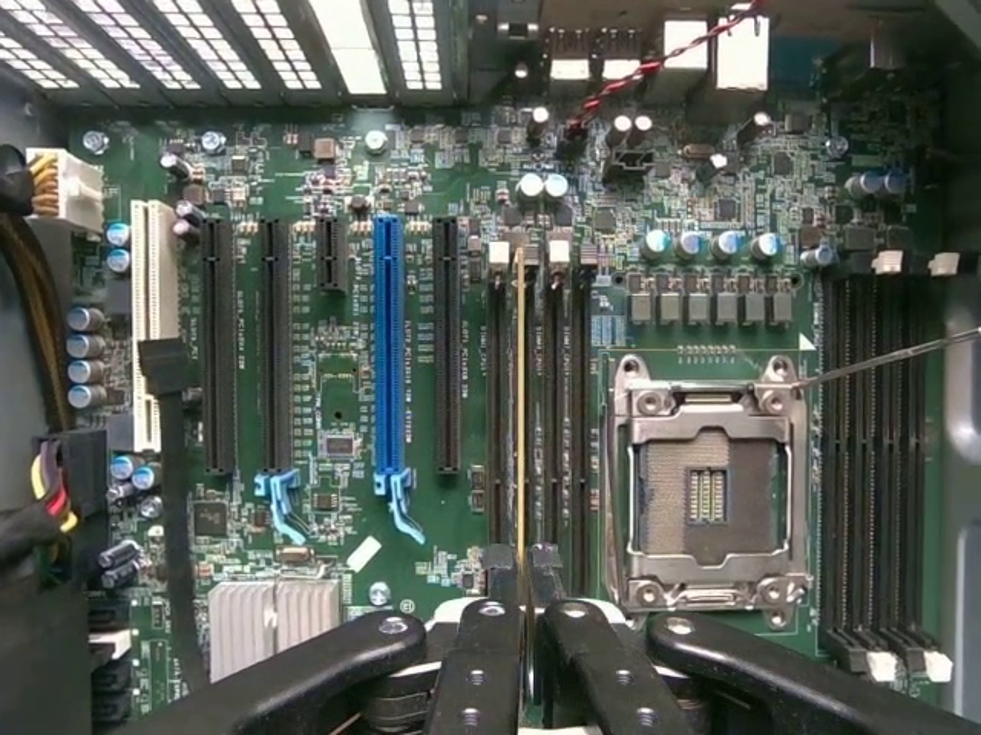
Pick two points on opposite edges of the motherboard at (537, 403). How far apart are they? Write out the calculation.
Physical size ~ 31.5 cm
Edges: (82, 418), (934, 391)
Size in pixels = sqrt((934 - 82)**2 + (418 - 391)**2) = 852 px
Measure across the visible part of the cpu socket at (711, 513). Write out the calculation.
Physical size ~ 8.3 cm
Edges: (708, 381), (714, 609)
Size in pixels = sqrt((714 - 708)**2 + (609 - 381)**2) = 228 px
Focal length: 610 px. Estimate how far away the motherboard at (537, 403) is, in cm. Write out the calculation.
Depth = focal length * physical size / size in pixels = 610 * 31.5 / 852 = 22.6 cm
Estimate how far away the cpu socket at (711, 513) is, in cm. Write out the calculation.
Depth = focal length * physical size / size in pixels = 610 * 8.3 / 228 = 22.2 cm
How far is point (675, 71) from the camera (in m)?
0.195
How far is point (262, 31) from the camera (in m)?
0.169
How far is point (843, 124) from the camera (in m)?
0.223
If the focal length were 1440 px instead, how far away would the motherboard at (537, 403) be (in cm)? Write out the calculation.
Depth = focal length * physical size / size in pixels = 1440 * 31.5 / 852 = 53.2 cm
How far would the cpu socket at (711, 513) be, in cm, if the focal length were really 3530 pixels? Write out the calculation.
Depth = focal length * physical size / size in pixels = 3530 * 8.3 / 228 = 128.5 cm
